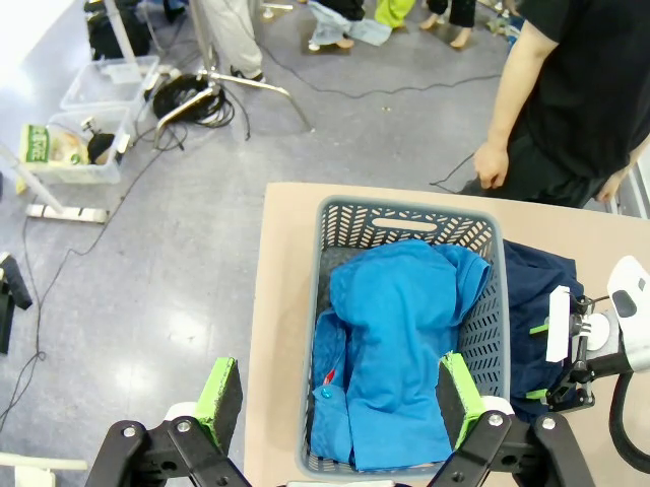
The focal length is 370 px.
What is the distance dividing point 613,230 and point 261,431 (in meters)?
0.732

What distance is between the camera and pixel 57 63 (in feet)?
6.361

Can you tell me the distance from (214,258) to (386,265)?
1.080m

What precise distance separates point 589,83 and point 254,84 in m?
1.359

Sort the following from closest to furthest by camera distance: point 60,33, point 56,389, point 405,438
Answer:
point 405,438 < point 56,389 < point 60,33

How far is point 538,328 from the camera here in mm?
440

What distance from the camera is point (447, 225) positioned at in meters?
0.449

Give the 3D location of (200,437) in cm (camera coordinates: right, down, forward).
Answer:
(-3.4, 5.3, 8.8)

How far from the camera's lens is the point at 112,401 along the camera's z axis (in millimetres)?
1133

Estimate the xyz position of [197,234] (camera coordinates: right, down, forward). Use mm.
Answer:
(-509, -40, 1421)

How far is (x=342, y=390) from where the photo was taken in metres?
0.413

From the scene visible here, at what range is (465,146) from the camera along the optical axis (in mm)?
1700

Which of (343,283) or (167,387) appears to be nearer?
(343,283)

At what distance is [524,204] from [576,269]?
0.147 meters

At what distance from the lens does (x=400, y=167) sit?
1615 millimetres

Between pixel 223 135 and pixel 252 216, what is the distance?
0.461m

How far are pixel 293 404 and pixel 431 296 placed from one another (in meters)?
0.221

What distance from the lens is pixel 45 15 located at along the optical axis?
0.773 metres

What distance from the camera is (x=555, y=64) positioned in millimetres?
539

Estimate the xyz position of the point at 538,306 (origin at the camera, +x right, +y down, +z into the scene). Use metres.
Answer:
(0.310, 0.090, 0.467)

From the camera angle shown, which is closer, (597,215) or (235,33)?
(597,215)

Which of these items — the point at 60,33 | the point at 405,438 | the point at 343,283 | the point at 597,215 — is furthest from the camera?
the point at 60,33
